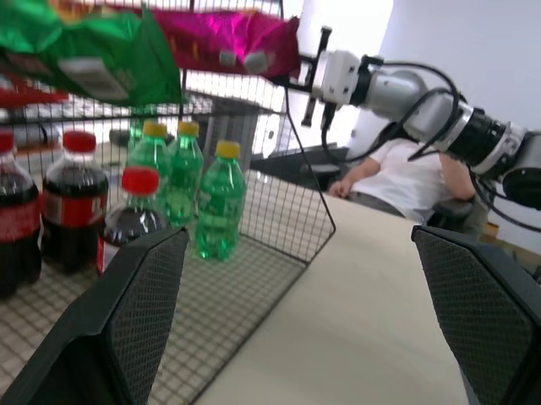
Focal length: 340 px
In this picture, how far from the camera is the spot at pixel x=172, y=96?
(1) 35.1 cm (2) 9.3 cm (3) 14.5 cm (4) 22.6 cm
4
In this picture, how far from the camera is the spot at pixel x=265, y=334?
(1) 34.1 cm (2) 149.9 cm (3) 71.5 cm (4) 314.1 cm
1
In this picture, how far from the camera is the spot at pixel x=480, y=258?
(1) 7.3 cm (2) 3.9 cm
1
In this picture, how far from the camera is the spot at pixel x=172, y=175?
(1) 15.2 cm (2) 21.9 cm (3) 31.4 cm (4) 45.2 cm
4
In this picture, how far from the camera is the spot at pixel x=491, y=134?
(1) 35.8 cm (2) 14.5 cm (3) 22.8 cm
1
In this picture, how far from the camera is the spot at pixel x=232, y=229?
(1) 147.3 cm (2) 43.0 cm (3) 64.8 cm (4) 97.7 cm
2
